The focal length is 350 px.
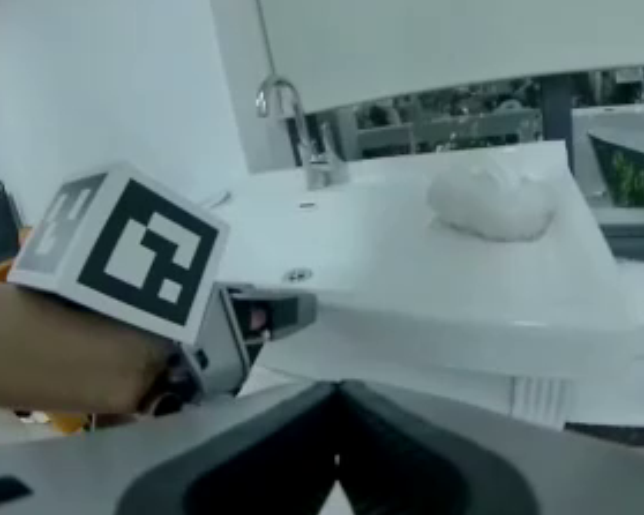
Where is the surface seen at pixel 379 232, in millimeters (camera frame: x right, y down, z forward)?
(85, -36, 504)

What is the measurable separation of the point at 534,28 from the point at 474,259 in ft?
1.985

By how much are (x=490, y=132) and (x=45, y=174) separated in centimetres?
246.7

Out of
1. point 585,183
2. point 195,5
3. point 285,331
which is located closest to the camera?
point 285,331

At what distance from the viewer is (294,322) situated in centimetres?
24.0

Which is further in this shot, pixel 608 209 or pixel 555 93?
pixel 608 209

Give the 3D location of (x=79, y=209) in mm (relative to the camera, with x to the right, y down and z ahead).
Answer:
(-105, -18, 133)

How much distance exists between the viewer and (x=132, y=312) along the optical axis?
132 millimetres

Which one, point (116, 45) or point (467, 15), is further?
point (116, 45)

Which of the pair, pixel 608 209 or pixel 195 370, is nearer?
pixel 195 370

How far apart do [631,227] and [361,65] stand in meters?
0.948

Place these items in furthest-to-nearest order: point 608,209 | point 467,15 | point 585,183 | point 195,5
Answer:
1. point 585,183
2. point 608,209
3. point 195,5
4. point 467,15

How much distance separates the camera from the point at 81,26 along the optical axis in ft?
3.424

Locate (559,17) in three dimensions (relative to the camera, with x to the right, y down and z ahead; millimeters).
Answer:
(501, -490, 526)

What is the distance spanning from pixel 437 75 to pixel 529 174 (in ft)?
1.221

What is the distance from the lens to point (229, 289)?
0.678 feet

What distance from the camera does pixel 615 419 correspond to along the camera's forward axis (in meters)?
0.705

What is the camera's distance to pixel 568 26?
1.724ft

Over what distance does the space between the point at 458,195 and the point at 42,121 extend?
216.7cm

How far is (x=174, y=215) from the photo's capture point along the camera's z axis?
155 millimetres

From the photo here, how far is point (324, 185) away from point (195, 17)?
59.6cm

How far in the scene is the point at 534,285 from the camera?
266 mm

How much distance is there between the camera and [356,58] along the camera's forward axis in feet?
2.610
